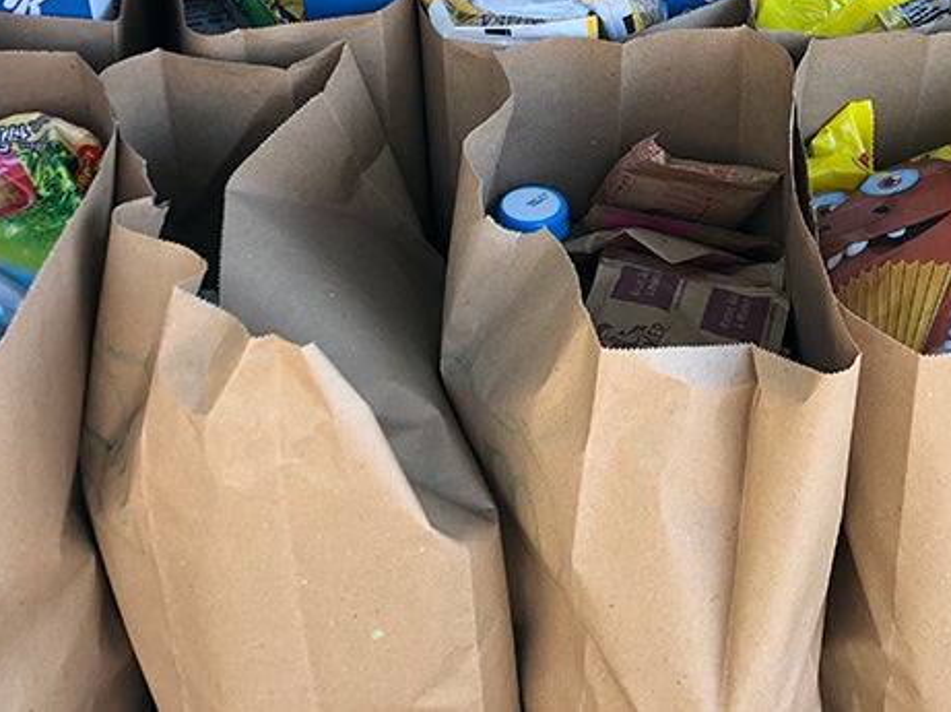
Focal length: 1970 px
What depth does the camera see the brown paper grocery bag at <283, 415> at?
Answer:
The brown paper grocery bag at <283, 415> sits about 98.8 centimetres away.
